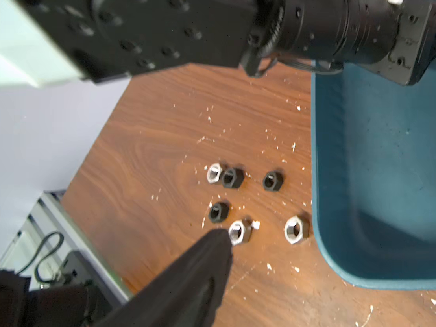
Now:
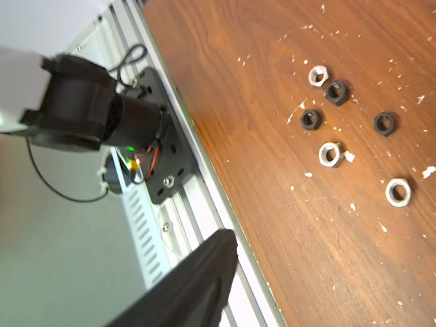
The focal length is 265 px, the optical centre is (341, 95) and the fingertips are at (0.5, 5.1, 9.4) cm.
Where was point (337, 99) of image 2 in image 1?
[231, 183]
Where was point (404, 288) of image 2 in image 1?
[326, 311]
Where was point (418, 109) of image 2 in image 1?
[294, 155]
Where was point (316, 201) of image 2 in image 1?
[240, 282]
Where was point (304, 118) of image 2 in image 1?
[212, 214]
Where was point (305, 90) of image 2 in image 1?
[210, 190]
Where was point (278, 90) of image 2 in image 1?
[189, 203]
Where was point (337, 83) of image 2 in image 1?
[229, 170]
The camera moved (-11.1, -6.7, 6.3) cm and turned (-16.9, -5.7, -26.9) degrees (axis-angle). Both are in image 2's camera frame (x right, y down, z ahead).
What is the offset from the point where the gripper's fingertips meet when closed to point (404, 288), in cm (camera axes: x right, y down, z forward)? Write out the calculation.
Same point in image 1: (326, 311)
Lens distortion: small
Without the rotation = (326, 311) rotated by (16.9, 5.7, 26.9) degrees = (288, 186)
Parallax in x = 288 - 404 = -116 px
Pixels from centre = 288 - 341 = -53 px
Depth = (focal length · move right - pixels from centre · move ahead) / parallax = (265 · (-11.1) - (-53) · 6.3) / (-116) = (-2941.5 - (-333.9)) / (-116) = -2607.6 / (-116) = 22.5 cm
Right of the camera ≈ 5.3 cm
Down from the camera ≈ 15.3 cm
Offset = (right, down, depth) - fingertips = (5.3, 15.3, 22.5) - (0.5, 5.1, 9.4) = (4.8, 10.2, 13.1) cm
Would closing now pinch that exact spot? no
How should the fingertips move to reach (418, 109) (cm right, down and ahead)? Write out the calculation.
Same point in image 1: (294, 155)
Lens distortion: small
Without the rotation = (294, 155) rotated by (16.9, 5.7, 26.9) degrees = (317, 57)
Parallax in x = 317 - 418 = -101 px
Pixels from centre = 317 - 341 = -24 px
Depth = (focal length · move right - pixels from centre · move ahead) / parallax = (265 · (-11.1) - (-24) · 6.3) / (-101) = (-2941.5 - (-151.2)) / (-101) = -2790.3 / (-101) = 27.6 cm
Right of the camera = (x - centre x) · depth / focal length = (418 - 341) · 27.6 / 265 = 8.0 cm
Down from the camera = (y - centre y) · depth / focal length = (109 - 95) · 27.6 / 265 = 1.5 cm
Offset = (right, down, depth) - fingertips = (8.0, 1.5, 27.6) - (0.5, 5.1, 9.4) = (7.5, -3.6, 18.2) cm
Would closing now pinch that exact spot? no
